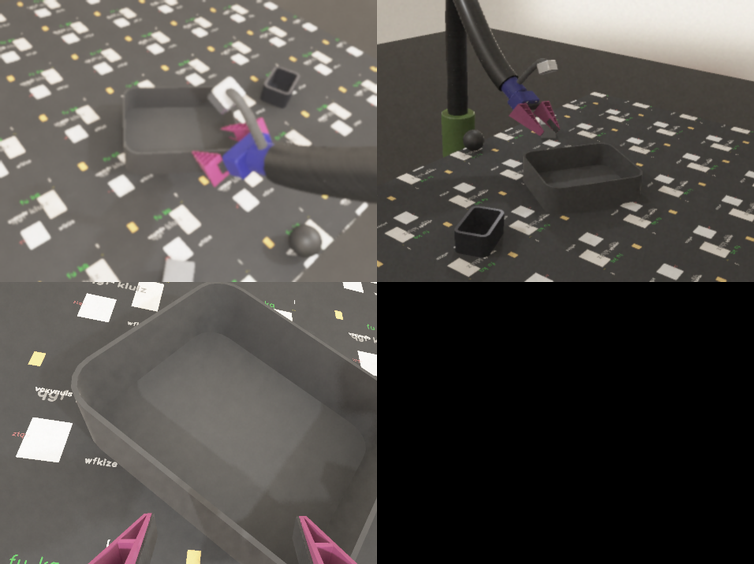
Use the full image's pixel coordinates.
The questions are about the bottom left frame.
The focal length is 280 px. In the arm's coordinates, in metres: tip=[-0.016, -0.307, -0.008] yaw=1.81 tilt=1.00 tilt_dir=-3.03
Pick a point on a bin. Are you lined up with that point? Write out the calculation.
Bin: pixel (245, 425)
Spot straight below the gripper: (198, 551)
Offset right in the picture: about 0.037 m
Offset up in the picture: about 0.110 m
Picture right, in the arm's axes = (cos(yaw), sin(yaw)) = (cos(1.81), sin(1.81)) = (-0.237, 0.972)
Picture up, in the arm's axes = (-sin(yaw), cos(yaw)) = (-0.972, -0.237)
Move = offset right * picture right + offset up * picture up = 0.037 * (-0.237, 0.972) + 0.110 * (-0.972, -0.237) = (-0.116, 0.010) m
Target = tip + move = (-0.016, -0.307) + (-0.116, 0.010) = (-0.132, -0.297) m
Distance to move = sqrt((-0.116)^2 + 0.010^2) = 0.116 m
Lined up (within 0.02 m)? 0.116 >= 0.02, so no
